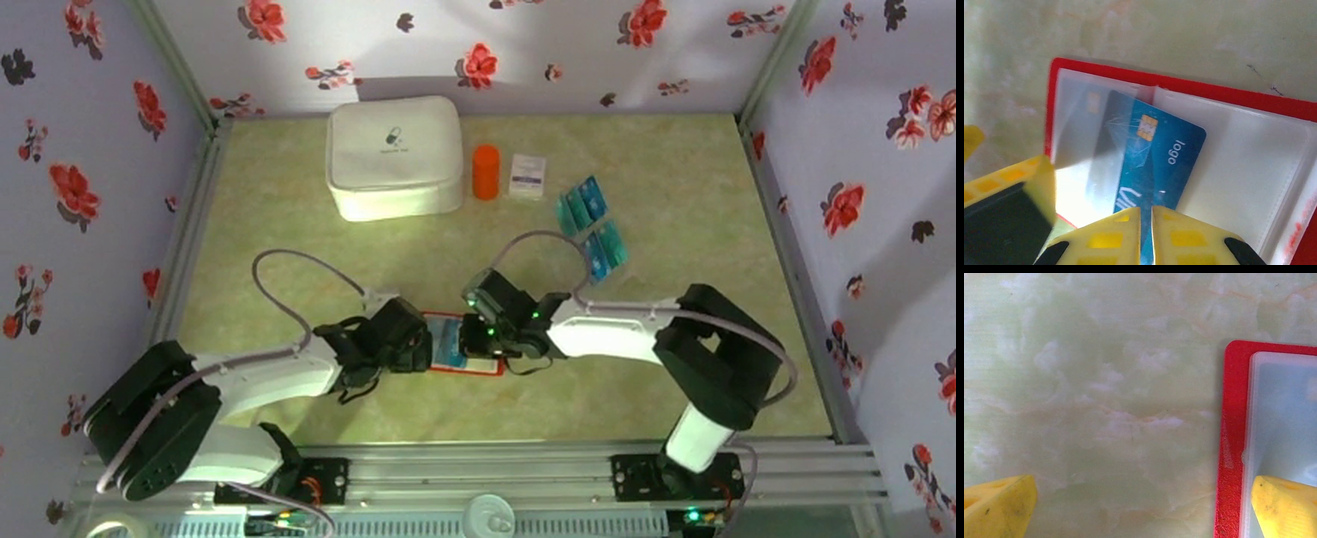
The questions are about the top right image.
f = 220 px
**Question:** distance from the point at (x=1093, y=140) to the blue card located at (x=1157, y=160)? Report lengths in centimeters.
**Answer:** That's roughly 4.3 cm.

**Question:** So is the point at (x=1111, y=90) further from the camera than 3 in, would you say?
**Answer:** Yes

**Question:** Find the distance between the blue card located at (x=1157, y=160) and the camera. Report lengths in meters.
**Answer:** I'd estimate 0.108 m.

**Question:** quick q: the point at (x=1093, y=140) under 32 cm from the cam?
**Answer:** Yes

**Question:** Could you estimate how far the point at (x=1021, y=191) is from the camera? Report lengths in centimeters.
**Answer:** It's about 9.9 cm away.

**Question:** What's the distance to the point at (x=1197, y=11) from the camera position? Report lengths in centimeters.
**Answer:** The camera is 9.5 cm from the point at (x=1197, y=11).

